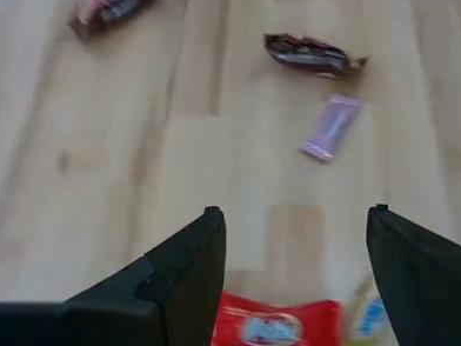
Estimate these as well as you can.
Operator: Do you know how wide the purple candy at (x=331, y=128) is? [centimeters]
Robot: About 2.4 cm
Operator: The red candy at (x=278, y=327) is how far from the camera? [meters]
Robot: About 0.234 m
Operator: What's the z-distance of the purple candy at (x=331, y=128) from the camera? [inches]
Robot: About 12.1 in
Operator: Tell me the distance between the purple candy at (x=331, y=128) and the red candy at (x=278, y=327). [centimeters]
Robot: About 15.3 cm
